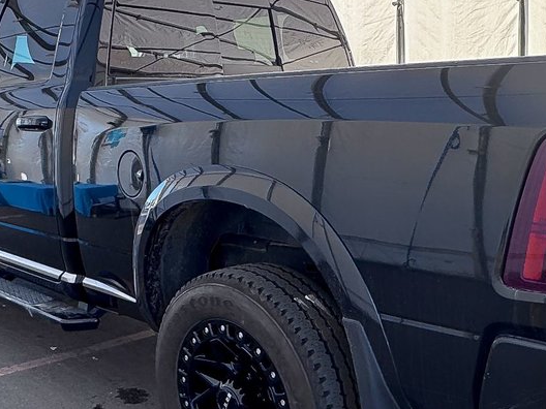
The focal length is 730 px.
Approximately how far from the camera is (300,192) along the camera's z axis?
218 centimetres

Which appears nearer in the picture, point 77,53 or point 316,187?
point 316,187

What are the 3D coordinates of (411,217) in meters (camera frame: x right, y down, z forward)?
(0.37, 0.03, 1.90)

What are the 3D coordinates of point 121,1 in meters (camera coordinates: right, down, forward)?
(-0.65, -0.88, 3.27)

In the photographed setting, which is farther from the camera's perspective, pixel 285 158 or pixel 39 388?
pixel 39 388

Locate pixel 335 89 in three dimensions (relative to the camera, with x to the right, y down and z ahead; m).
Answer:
(0.19, -0.34, 2.14)

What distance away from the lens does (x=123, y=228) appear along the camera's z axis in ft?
9.61

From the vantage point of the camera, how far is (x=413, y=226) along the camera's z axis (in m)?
1.90

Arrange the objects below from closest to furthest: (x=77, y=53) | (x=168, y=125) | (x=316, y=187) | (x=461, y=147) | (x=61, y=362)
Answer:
(x=461, y=147) < (x=316, y=187) < (x=168, y=125) < (x=77, y=53) < (x=61, y=362)

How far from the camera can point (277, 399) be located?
2.24 meters

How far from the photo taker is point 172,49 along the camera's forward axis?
339cm

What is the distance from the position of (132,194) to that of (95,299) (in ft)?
2.12

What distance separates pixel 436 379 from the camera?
1.92 meters

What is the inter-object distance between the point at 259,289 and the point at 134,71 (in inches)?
55.2

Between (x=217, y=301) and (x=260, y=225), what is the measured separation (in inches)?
13.6

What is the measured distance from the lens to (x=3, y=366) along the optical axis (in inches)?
158

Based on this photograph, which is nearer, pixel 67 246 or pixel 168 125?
pixel 168 125

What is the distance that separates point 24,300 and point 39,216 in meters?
0.44

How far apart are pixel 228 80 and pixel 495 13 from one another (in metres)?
6.89

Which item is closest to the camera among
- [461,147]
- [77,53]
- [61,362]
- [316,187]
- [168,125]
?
[461,147]

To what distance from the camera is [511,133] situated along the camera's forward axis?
1.72 m

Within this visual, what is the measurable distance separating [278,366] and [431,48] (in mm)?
8060

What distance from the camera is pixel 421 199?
1.88 meters
